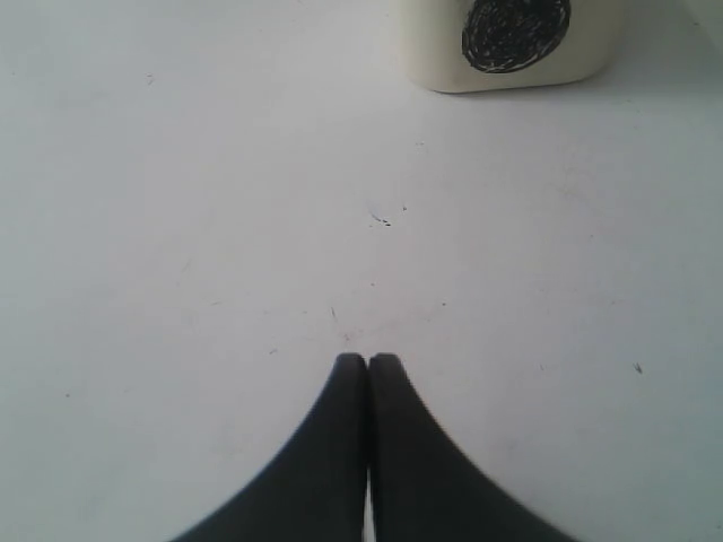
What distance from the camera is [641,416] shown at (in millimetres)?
231

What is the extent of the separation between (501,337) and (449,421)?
51 millimetres

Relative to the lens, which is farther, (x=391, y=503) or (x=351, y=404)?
(x=351, y=404)

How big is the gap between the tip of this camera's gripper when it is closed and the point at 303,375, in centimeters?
14.2

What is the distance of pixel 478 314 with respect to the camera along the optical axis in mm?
273

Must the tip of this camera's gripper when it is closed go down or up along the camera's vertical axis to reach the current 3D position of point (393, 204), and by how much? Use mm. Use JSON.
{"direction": "up", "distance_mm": 57}

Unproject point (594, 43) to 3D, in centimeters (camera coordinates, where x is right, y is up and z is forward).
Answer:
(15.9, 13.7, 38.0)

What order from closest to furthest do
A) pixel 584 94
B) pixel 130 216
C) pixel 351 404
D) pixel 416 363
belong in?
1. pixel 351 404
2. pixel 416 363
3. pixel 130 216
4. pixel 584 94

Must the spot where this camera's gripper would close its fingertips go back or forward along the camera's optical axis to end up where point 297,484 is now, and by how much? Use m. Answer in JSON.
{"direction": "back", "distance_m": 0.049}

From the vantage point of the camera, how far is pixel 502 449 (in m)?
0.225

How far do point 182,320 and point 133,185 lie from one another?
0.125 m

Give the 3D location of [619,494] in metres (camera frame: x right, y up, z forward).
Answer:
(0.097, -0.093, 0.211)

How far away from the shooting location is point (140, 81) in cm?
45.9

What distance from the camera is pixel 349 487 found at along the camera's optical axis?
0.070 meters

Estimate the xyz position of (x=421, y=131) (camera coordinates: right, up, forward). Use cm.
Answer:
(4.3, 7.9, 38.5)

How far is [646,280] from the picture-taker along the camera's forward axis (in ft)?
0.922

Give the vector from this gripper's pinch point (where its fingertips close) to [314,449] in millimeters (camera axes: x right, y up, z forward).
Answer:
(-8, 3, -40)

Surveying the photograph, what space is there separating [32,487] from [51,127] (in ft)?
0.935

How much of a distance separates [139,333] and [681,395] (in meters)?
0.250

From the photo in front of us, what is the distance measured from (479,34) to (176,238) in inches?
9.09

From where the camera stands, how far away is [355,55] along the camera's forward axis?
1.527ft

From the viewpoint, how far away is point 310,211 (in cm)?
33.4

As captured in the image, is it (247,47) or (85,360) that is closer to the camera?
(85,360)

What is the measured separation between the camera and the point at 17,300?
30.1cm

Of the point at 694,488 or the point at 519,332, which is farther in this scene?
the point at 519,332

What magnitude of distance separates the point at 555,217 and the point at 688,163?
0.322 ft

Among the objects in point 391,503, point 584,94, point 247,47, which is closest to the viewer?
point 391,503
